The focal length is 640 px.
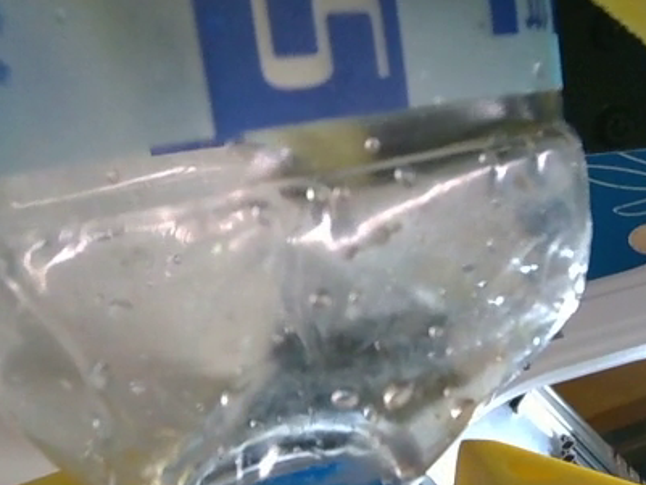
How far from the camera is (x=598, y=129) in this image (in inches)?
4.08

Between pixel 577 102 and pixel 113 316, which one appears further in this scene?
pixel 577 102

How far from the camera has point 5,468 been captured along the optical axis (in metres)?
0.319

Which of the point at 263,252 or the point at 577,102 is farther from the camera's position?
the point at 577,102

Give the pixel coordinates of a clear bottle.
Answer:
[260,305]

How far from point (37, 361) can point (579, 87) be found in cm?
9.0

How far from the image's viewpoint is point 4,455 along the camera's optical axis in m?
0.322

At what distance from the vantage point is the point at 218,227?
0.153ft

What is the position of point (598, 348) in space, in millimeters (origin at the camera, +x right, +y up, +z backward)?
(162, -62, -375)

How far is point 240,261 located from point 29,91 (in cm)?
1.9

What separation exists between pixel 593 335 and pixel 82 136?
0.385m

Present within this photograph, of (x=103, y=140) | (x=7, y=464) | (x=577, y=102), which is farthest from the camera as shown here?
(x=7, y=464)

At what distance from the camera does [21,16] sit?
3.9 centimetres

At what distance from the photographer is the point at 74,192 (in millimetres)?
44

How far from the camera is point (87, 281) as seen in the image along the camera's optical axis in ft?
0.151

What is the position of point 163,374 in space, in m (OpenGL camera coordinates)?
(-0.013, -0.011, -0.051)

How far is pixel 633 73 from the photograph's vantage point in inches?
3.82
